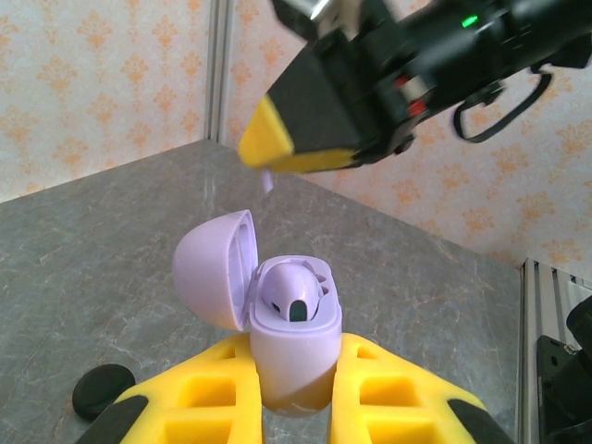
width (the lid at <215, 258>): 2.1 cm.
range the lid at <215, 258> to the small lilac plastic charging case at <223, 284>: 0.6 cm.
the lid at <215, 258> camera depth: 8.3 cm.
